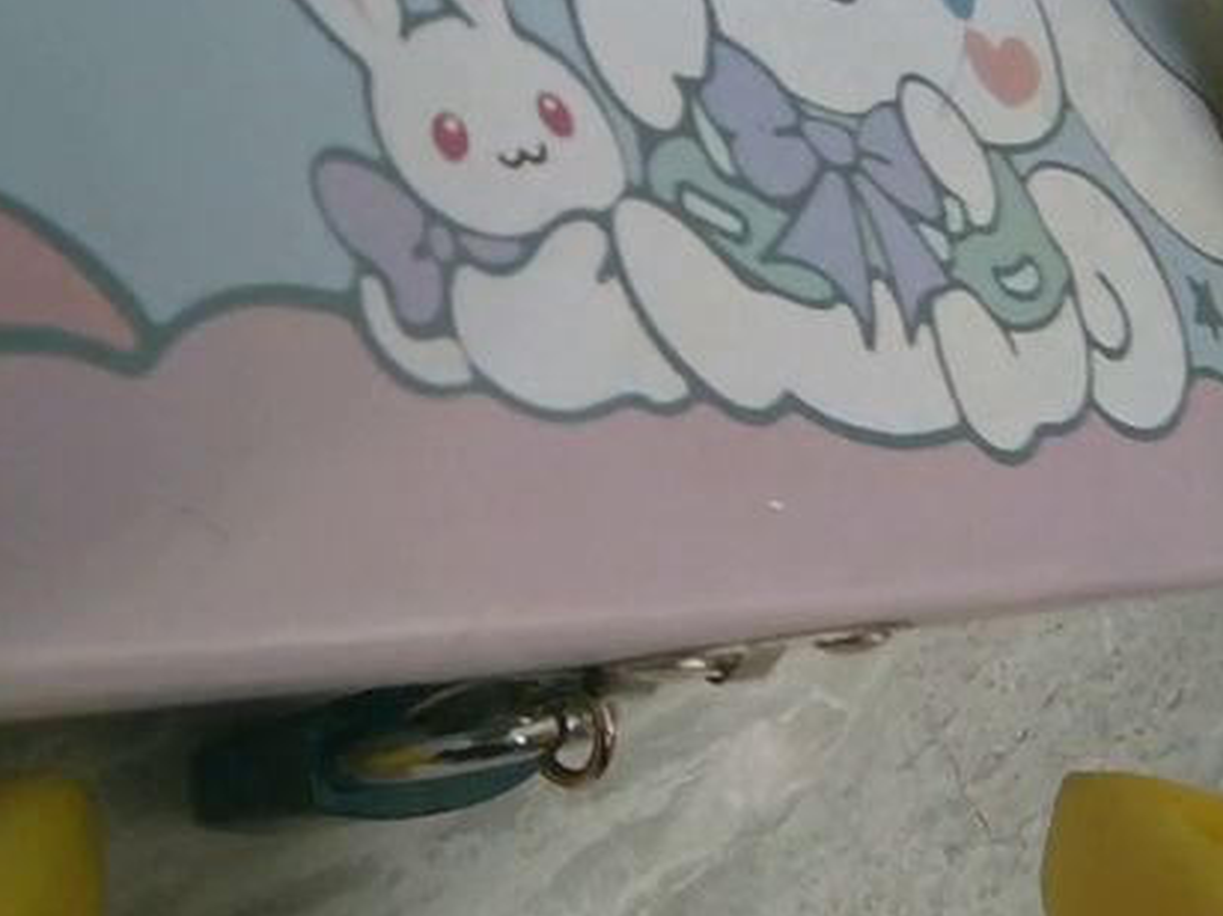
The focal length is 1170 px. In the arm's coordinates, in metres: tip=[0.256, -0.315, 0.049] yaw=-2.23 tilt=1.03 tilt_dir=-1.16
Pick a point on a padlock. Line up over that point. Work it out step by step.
Padlock: at (331, 762)
Going straight down, the gripper lands at: (347, 841)
Offset right in the picture ≈ -0.016 m
Offset up in the picture ≈ 0.006 m
Picture right, in the arm's axes = (cos(yaw), sin(yaw)) = (cos(-2.23), sin(-2.23)) = (-0.612, -0.790)
Picture up, in the arm's axes = (-sin(yaw), cos(yaw)) = (0.790, -0.612)
Move = offset right × picture right + offset up × picture up = -0.016 × (-0.612, -0.790) + 0.006 × (0.790, -0.612) = (0.015, 0.009) m
Target = tip + move = (0.256, -0.315) + (0.015, 0.009) = (0.271, -0.306) m
Distance to move = √(0.015² + 0.009²) = 0.017 m
Lined up to begin with (within 0.02 m)? 0.017 < 0.02, so yes
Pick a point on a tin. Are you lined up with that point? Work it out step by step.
Tin: at (183, 281)
Going straight down, the gripper lands at: (347, 841)
Offset right in the picture ≈ -0.048 m
Offset up in the picture ≈ 0.019 m
Picture right, in the arm's axes = (cos(yaw), sin(yaw)) = (cos(-2.23), sin(-2.23)) = (-0.612, -0.790)
Picture up, in the arm's axes = (-sin(yaw), cos(yaw)) = (0.790, -0.612)
Move = offset right × picture right + offset up × picture up = -0.048 × (-0.612, -0.790) + 0.019 × (0.790, -0.612) = (0.044, 0.026) m
Target = tip + move = (0.256, -0.315) + (0.044, 0.026) = (0.300, -0.289) m
Distance to move = √(0.044² + 0.026²) = 0.051 m
Lined up (within 0.02 m)? 0.051 ≥ 0.02, so no
